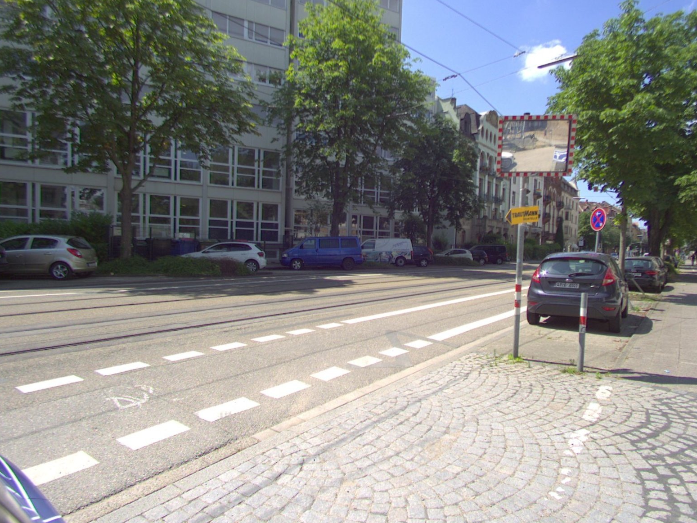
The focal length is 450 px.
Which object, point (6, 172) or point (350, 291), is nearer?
point (350, 291)

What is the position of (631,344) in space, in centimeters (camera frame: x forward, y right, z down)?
(717, 465, 134)

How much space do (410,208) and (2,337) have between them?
31.5m

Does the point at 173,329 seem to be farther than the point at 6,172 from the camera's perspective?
No

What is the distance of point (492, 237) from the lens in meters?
60.8

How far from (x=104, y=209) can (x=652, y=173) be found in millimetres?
31167

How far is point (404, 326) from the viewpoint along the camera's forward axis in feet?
28.0

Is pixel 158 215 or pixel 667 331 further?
pixel 158 215

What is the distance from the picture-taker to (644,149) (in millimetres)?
14688

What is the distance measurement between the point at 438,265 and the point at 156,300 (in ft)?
98.1

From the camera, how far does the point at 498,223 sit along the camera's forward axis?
66.5 metres

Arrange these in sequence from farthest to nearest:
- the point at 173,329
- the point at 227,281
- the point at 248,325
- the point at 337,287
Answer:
the point at 227,281 > the point at 337,287 > the point at 248,325 > the point at 173,329

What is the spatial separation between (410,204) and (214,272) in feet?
68.4

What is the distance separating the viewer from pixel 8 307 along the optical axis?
9.43m

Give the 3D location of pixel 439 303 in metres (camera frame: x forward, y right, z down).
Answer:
(12.38, 2.56, 1.14)

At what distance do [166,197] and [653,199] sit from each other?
27.0 meters

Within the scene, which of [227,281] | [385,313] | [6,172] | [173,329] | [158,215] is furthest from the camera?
[158,215]

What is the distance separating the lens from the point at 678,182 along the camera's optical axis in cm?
2376

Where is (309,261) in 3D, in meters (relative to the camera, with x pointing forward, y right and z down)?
(25.28, -2.13, 0.01)

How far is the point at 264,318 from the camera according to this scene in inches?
353

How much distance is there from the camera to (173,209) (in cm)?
3016

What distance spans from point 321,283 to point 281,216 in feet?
51.4

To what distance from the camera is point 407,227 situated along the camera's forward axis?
45.7m
